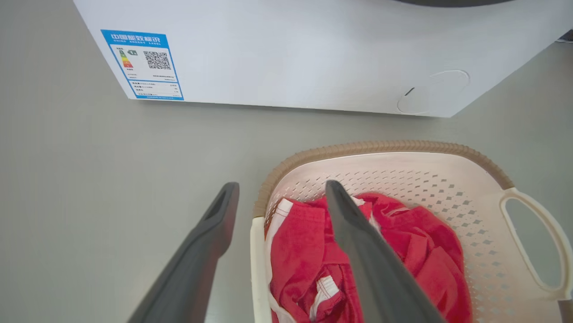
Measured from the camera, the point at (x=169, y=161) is 0.290m away.
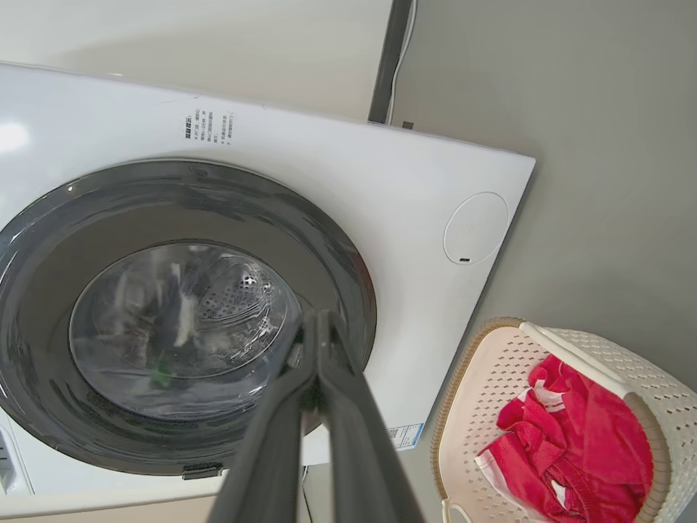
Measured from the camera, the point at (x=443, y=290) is 0.557m away.
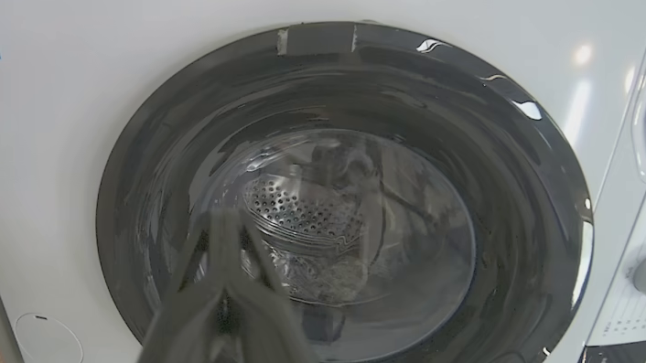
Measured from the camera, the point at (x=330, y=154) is 0.449m away.
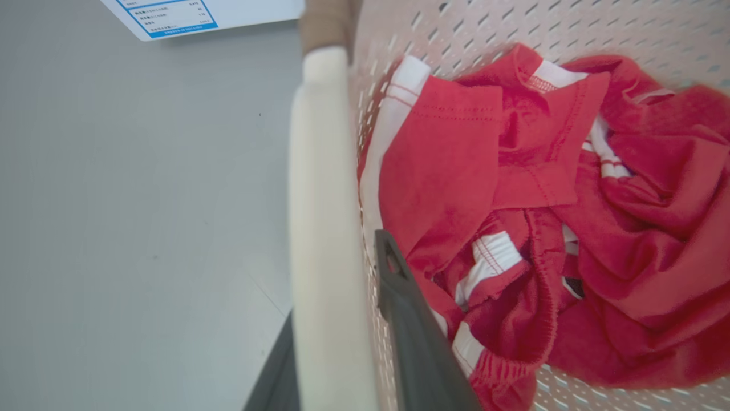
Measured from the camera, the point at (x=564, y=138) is 0.144m away.
